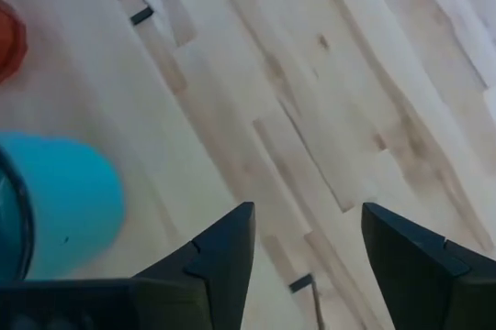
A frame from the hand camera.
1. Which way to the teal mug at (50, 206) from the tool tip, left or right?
Confirmed: left.
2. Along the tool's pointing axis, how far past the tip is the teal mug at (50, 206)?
4.0 centimeters along the approach axis.
